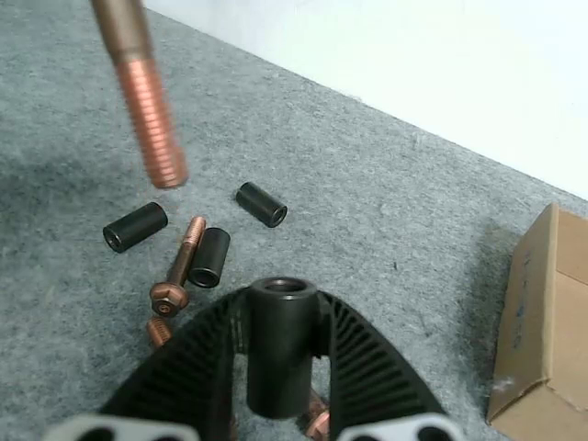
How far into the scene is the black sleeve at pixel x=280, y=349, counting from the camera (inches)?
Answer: 4.6 inches.
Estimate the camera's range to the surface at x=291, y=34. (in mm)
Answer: 465 millimeters.
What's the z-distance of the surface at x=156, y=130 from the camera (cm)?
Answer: 9.1 centimeters.
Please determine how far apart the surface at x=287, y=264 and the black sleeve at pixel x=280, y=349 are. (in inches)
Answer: 5.8 inches.
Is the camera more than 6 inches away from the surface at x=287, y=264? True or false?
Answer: True.
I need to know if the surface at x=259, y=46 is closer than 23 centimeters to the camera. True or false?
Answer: False.
